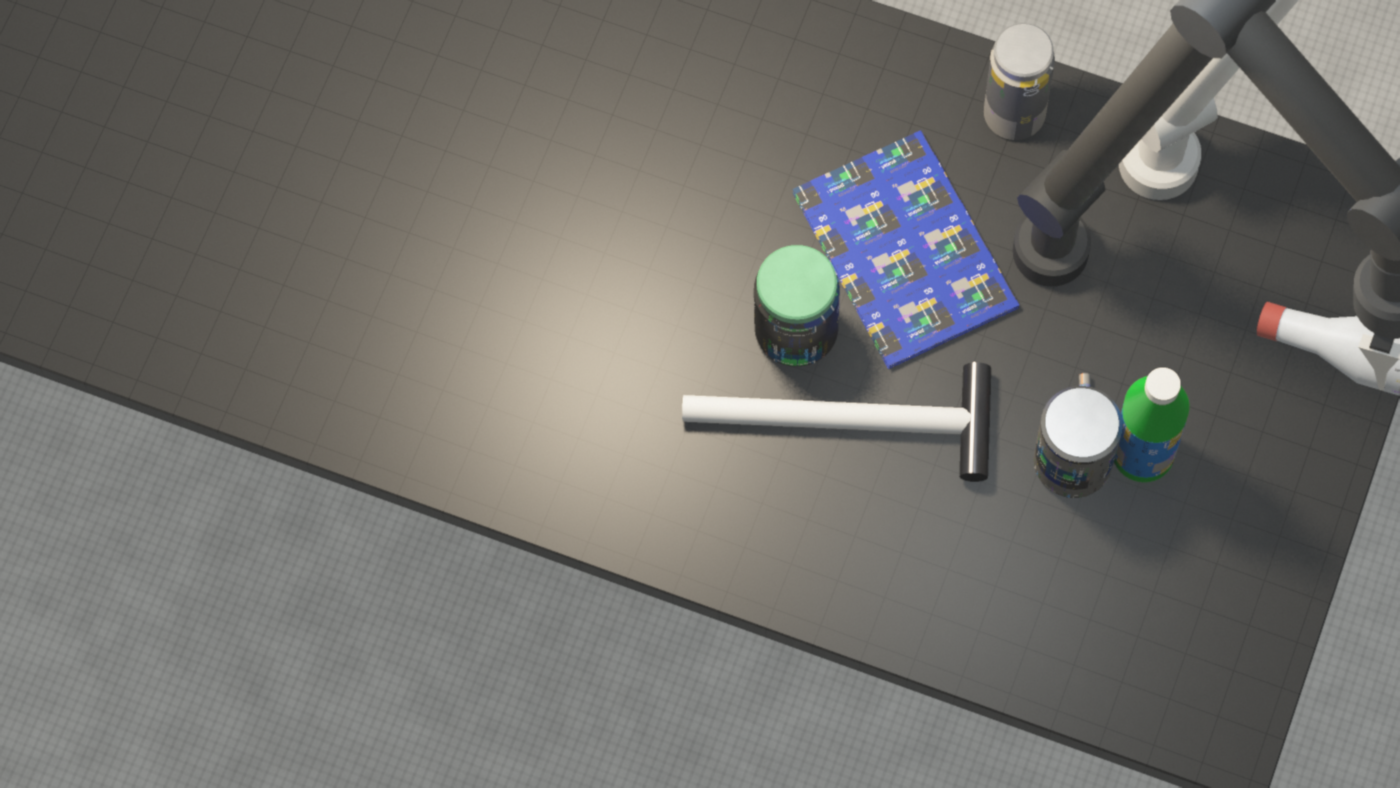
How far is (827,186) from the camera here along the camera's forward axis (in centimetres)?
338.7

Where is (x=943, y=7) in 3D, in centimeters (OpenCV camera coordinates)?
(30.9, -49.1, 445.3)

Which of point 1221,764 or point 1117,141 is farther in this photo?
point 1221,764

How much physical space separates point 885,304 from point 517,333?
0.352 meters

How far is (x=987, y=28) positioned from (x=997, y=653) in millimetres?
1401

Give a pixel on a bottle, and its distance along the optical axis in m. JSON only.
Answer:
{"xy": [1152, 426], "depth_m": 3.157}

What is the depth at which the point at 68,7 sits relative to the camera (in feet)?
11.427

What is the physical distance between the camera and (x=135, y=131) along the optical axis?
3.434 m

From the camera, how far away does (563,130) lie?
134.82 inches

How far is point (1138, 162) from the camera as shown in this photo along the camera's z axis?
3361mm

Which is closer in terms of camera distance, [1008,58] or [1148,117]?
[1148,117]

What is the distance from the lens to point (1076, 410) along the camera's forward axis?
3195 millimetres

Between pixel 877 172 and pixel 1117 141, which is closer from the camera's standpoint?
pixel 1117 141

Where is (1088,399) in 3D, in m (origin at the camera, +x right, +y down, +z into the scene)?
(0.354, 0.005, 3.199)

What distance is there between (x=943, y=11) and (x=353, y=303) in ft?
4.336

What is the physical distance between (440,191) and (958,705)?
27.91 inches

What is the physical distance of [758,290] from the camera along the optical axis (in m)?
3.232

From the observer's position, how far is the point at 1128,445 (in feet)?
10.554
